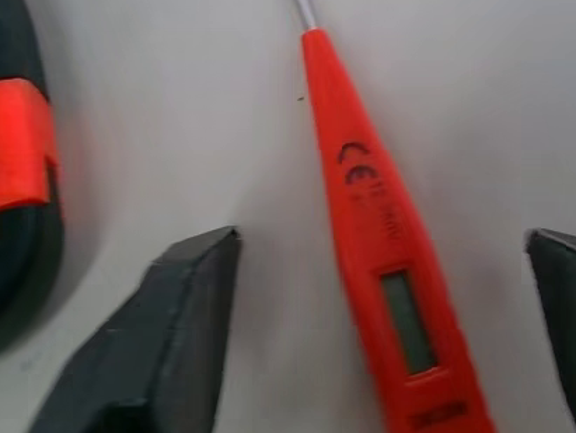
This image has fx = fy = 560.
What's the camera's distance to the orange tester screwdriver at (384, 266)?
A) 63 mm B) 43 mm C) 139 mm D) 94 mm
D
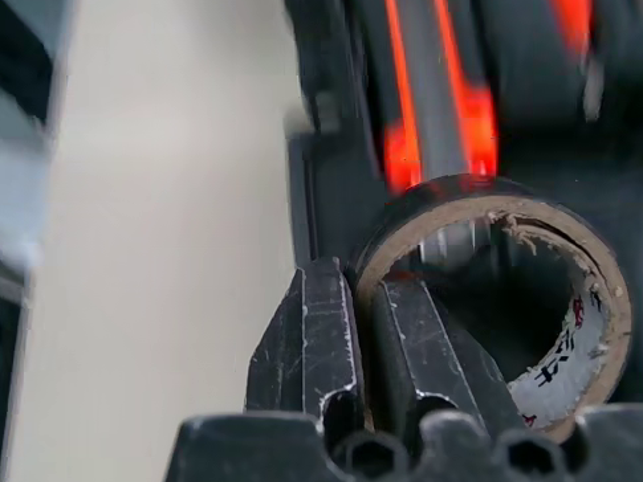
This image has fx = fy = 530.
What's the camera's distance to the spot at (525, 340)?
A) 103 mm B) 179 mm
A
